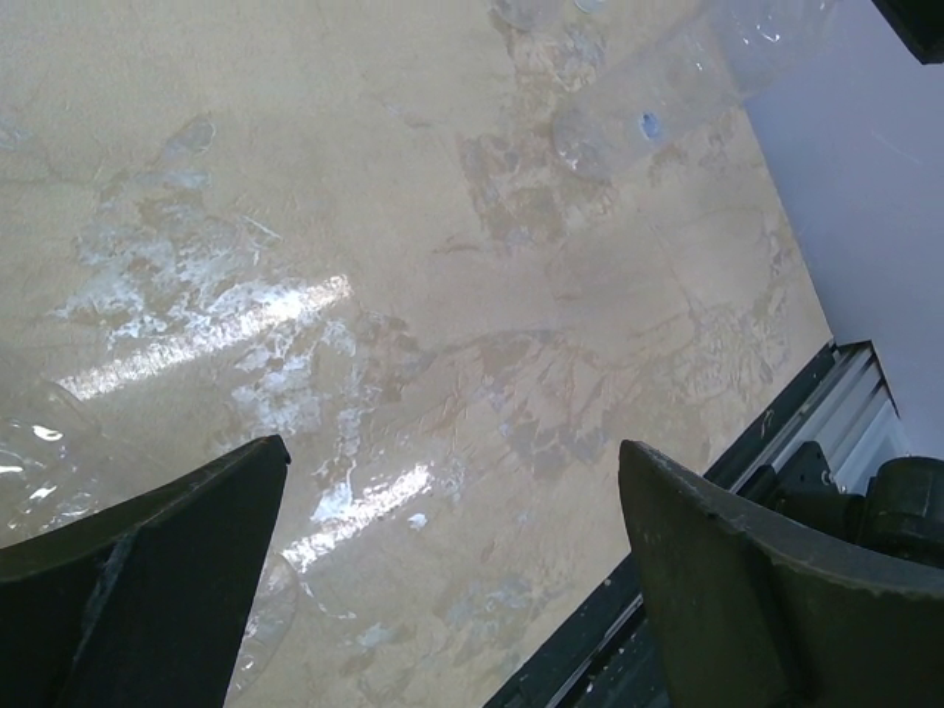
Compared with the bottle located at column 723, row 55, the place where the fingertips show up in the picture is lower.
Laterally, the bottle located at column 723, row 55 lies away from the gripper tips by 14.7 centimetres right.
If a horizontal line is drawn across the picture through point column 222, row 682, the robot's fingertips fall above it.
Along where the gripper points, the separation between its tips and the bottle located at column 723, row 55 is 26.2 centimetres.
